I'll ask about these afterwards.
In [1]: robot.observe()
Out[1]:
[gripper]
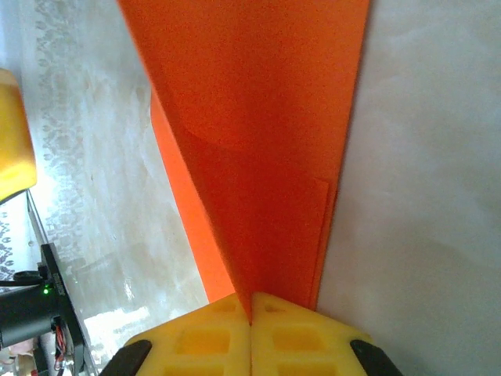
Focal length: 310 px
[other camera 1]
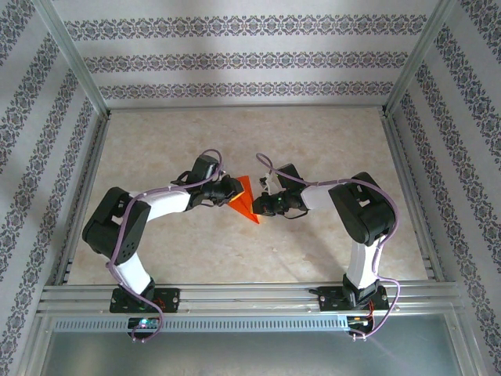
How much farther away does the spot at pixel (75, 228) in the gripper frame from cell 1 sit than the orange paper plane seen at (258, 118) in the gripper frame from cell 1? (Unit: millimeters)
217 mm.

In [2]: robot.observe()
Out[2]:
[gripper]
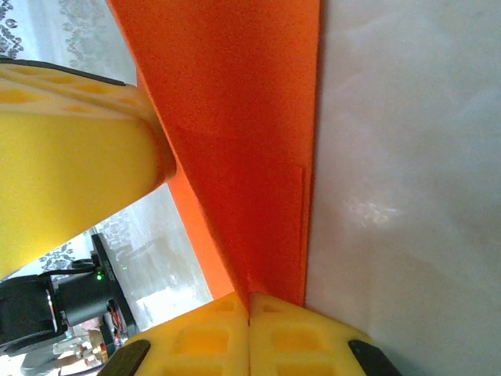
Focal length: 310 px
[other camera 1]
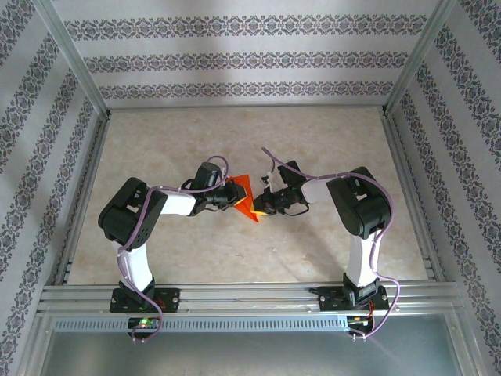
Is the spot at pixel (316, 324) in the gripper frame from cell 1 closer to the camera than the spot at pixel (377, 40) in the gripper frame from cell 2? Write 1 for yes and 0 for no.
0

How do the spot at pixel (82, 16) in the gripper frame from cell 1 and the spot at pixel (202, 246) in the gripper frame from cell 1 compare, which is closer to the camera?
The spot at pixel (202, 246) in the gripper frame from cell 1.

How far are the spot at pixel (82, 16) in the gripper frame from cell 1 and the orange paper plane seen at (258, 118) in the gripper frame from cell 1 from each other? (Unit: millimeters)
196 mm.

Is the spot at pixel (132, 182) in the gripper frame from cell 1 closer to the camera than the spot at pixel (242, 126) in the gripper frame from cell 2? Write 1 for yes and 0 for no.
0

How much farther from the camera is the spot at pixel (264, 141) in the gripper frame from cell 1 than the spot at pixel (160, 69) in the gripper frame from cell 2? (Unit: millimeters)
26 mm.

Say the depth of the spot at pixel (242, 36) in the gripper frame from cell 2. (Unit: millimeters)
61 mm.

